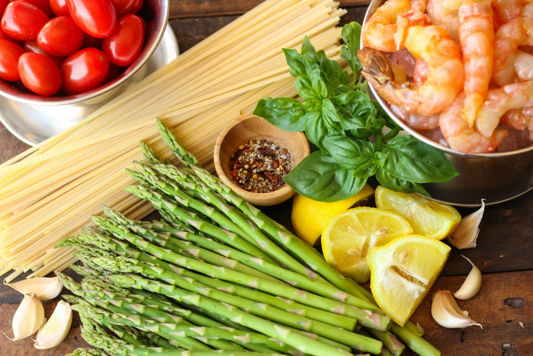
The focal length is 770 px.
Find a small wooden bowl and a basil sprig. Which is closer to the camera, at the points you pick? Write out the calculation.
Small wooden bowl: pixel (257, 133), depth ≈ 57.5 cm
Basil sprig: pixel (348, 129), depth ≈ 50.6 cm
Comparison: 50.6 < 57.5
Answer: basil sprig
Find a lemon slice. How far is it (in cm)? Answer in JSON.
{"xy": [405, 272], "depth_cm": 51.6}
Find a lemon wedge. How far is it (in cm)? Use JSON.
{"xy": [359, 238], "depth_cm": 52.7}
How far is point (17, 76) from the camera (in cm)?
53.3
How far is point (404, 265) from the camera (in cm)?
51.1
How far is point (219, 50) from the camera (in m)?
0.586
